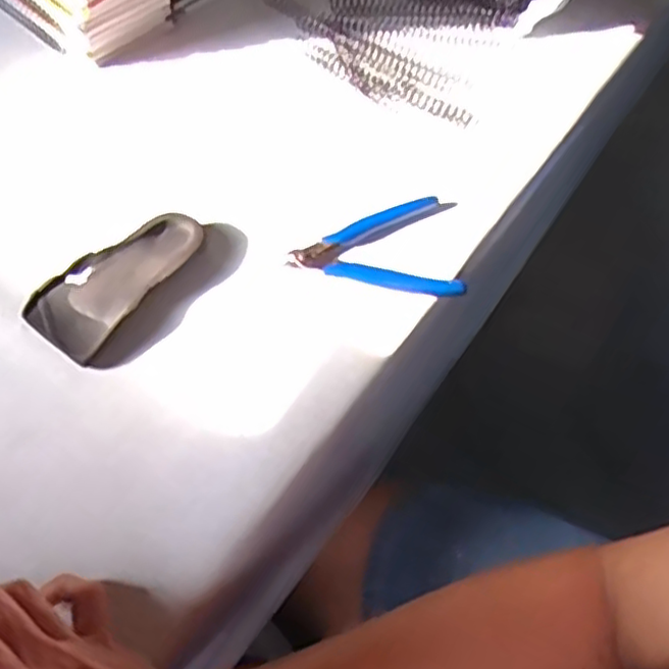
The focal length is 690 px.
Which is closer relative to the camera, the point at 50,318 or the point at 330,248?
the point at 50,318

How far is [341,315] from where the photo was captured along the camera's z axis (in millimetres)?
440

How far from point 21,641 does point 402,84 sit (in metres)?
0.46

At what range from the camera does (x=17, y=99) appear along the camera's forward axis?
1.735 feet

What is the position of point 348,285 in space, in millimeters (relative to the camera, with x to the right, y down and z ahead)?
(9, -32, 448)

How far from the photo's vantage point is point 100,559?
0.35 metres

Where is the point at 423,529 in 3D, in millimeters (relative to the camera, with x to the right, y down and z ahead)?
(68, 149, 527)

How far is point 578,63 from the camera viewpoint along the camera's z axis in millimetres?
673

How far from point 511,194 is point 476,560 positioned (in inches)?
23.08

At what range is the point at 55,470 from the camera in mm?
381

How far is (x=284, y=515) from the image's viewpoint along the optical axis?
1.237ft

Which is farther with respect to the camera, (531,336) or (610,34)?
(531,336)

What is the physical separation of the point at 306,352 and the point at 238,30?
32.2cm

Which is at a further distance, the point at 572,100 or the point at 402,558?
the point at 572,100

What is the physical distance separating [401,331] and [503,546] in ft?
0.62

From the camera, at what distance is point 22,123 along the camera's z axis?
0.52m

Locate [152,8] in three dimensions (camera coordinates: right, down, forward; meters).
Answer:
(-0.148, -0.265, 0.561)

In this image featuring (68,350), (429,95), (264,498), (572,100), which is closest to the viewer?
(264,498)

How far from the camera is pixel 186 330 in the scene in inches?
16.87

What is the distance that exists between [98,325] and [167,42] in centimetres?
30.0

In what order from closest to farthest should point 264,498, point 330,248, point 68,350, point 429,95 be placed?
point 264,498 → point 68,350 → point 330,248 → point 429,95

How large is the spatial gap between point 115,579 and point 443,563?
9.61 inches

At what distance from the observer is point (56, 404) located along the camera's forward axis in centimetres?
39.9
